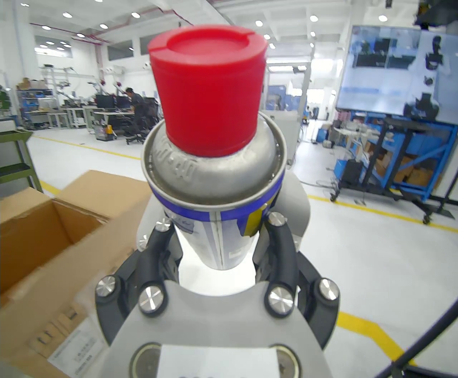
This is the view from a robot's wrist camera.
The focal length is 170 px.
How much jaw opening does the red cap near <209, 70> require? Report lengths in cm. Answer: The red cap near <209, 70> measures 3.0 cm across.
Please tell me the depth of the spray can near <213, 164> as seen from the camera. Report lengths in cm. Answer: The range from the camera to the spray can near <213, 164> is 5.8 cm.
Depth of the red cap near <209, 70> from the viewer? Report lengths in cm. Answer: The camera sees the red cap near <209, 70> at a depth of 4.0 cm.
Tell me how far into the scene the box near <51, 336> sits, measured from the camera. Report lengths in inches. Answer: The camera sees the box near <51, 336> at a depth of 7.3 in.
